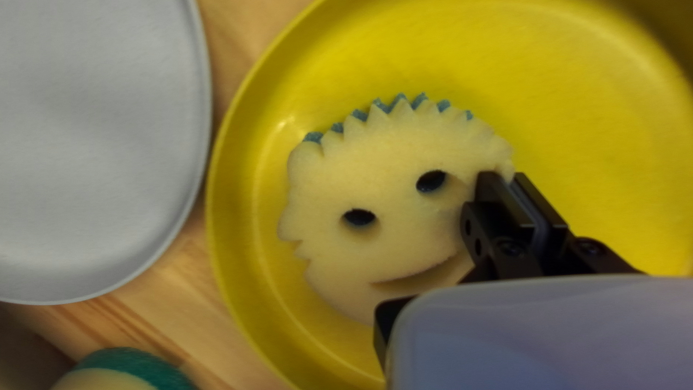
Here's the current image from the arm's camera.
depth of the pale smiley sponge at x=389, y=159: 149 millimeters
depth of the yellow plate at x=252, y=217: 207 millimeters
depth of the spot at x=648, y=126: 169 millimeters
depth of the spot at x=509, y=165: 147 millimeters
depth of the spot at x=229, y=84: 191 millimeters
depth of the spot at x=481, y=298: 76 millimeters
